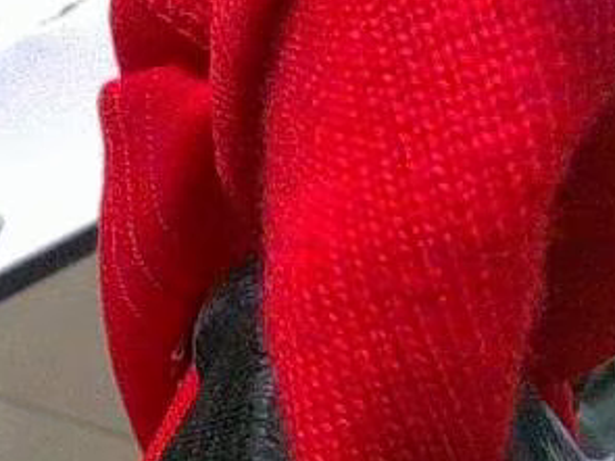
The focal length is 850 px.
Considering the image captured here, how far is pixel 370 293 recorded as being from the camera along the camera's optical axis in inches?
2.03

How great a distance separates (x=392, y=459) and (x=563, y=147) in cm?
2.2

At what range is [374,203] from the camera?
0.051m

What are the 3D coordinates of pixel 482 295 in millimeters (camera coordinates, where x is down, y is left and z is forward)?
(4, -11, 51)

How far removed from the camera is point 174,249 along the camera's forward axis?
0.094m

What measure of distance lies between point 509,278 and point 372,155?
0.037ft

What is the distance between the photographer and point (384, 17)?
0.052 meters

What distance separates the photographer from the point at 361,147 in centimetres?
5.2

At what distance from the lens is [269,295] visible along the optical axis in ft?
0.187

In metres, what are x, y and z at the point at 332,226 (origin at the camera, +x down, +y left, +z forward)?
(0.000, -0.001, 0.053)

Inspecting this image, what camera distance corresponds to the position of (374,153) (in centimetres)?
5.2

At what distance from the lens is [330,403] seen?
2.08 inches

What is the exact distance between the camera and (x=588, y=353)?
8.4cm

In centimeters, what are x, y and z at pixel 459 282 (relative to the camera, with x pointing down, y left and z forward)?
(0.3, -0.9, 5.1)
